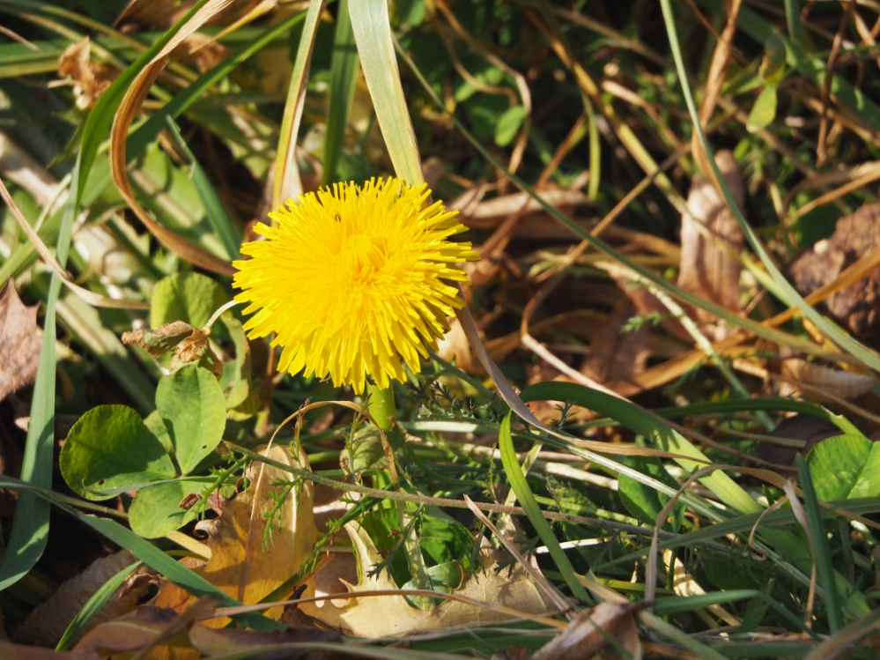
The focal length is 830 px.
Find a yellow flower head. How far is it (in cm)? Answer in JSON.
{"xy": [355, 280], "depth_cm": 12.9}
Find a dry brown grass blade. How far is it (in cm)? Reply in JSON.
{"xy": [522, 560], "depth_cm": 13.0}
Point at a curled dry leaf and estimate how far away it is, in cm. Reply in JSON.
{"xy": [409, 616], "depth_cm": 14.3}
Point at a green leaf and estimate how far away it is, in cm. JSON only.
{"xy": [536, 511], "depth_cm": 13.7}
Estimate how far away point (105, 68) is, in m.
0.190
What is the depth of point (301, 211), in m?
0.135
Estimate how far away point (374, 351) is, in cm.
12.4
